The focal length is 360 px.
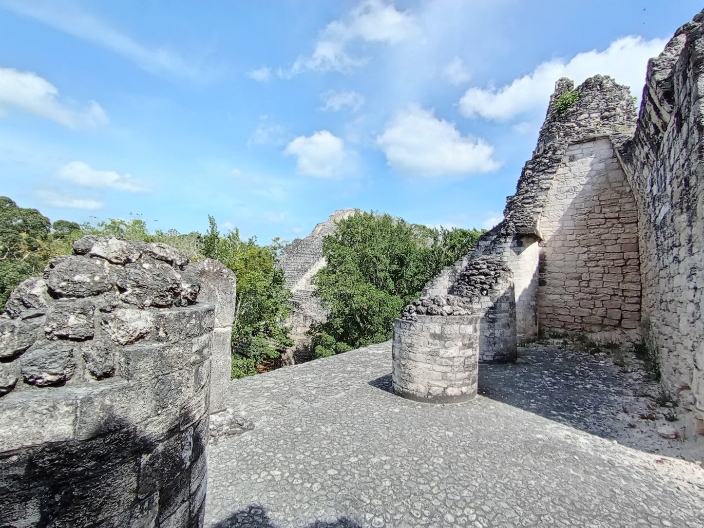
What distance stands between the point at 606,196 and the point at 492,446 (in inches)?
320

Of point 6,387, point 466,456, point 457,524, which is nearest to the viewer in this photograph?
point 6,387

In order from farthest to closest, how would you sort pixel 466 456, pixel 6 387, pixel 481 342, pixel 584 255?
1. pixel 584 255
2. pixel 481 342
3. pixel 466 456
4. pixel 6 387

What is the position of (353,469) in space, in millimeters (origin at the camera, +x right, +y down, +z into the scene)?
(21, 2169, 3814)

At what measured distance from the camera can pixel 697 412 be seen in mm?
4289

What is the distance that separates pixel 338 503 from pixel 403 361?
115 inches

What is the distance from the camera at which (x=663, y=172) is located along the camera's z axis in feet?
19.8

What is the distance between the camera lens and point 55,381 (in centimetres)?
152

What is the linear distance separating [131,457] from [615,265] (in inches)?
424

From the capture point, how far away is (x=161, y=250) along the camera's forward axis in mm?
2119

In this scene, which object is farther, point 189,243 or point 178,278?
point 189,243

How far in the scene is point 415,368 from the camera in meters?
5.83

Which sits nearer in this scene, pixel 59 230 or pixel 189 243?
pixel 189 243

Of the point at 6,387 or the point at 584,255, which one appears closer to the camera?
the point at 6,387

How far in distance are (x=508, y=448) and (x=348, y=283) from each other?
12.9 metres

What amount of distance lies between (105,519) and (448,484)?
3.05 meters

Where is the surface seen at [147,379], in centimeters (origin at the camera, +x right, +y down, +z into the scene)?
(-96, 54, 170)

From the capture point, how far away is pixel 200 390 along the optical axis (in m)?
2.03

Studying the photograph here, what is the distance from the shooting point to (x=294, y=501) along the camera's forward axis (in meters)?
3.32

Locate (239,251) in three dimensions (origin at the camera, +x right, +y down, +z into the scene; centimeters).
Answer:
(-519, -60, 1669)

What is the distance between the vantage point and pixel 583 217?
970cm

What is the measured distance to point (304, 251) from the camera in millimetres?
26562

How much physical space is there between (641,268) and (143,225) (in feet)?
71.8
